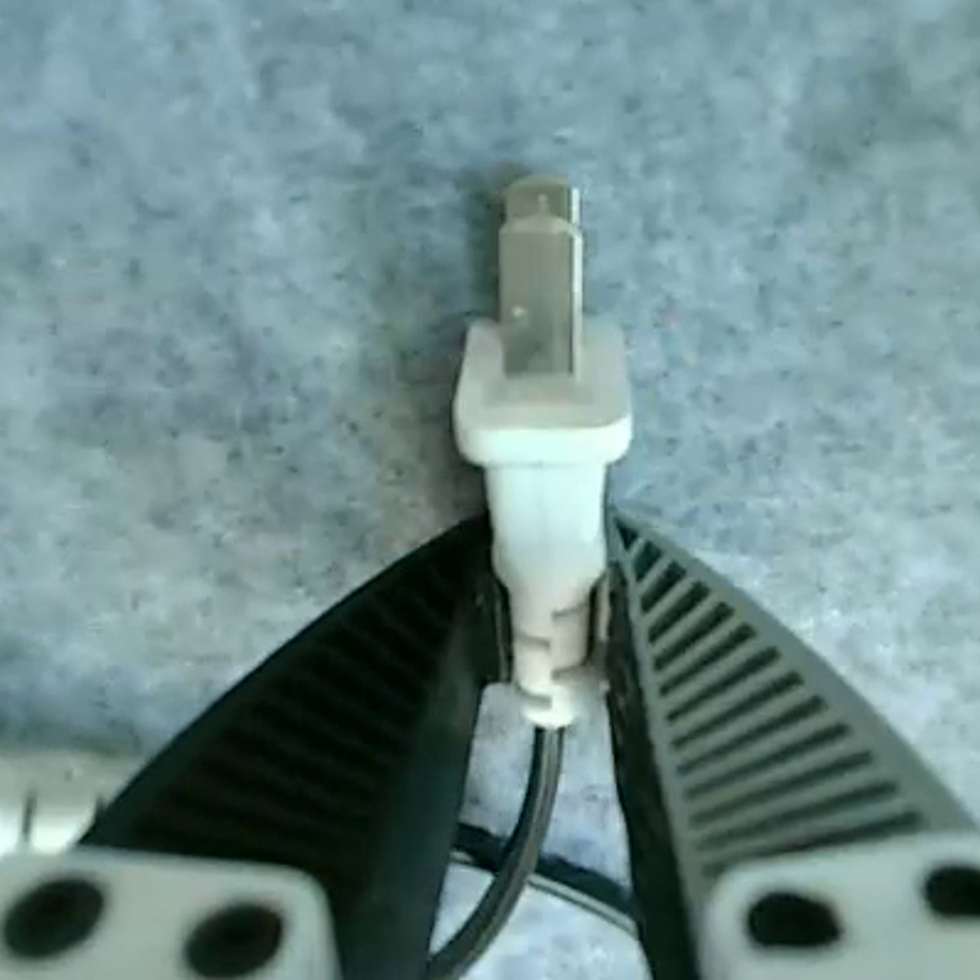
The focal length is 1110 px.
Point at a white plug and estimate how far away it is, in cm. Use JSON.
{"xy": [541, 413], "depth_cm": 10.7}
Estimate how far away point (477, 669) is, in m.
0.118
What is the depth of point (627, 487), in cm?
13.1
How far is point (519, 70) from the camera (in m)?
0.110
